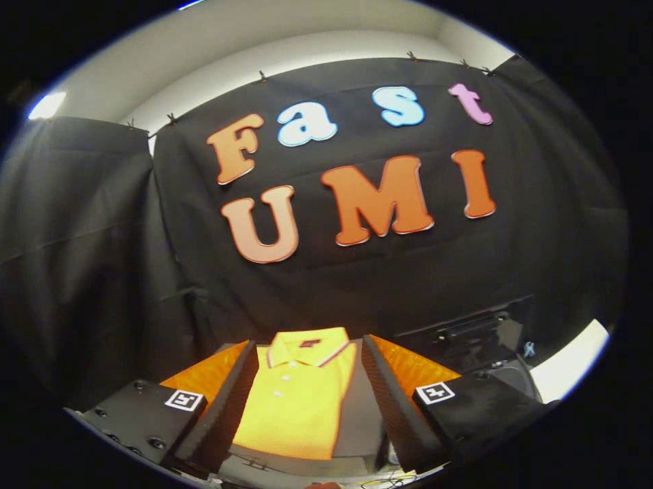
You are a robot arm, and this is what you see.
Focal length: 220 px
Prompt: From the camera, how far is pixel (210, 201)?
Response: around 32.6 inches

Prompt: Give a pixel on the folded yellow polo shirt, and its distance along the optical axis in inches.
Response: (302, 396), 11.1 inches

